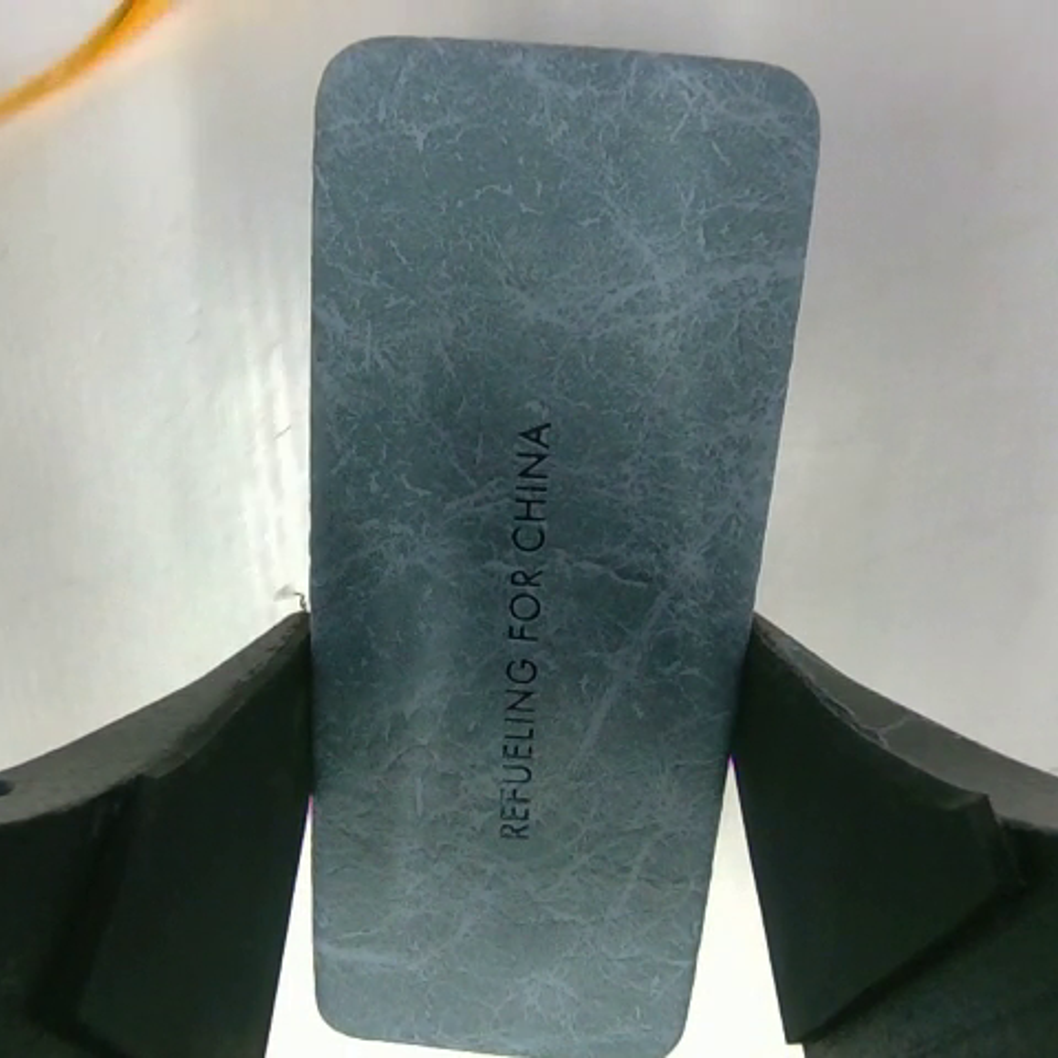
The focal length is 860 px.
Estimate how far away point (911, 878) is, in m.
0.077
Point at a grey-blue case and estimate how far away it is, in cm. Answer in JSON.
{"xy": [560, 232], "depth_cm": 10.7}
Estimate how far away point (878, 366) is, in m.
0.176
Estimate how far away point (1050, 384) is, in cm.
17.6
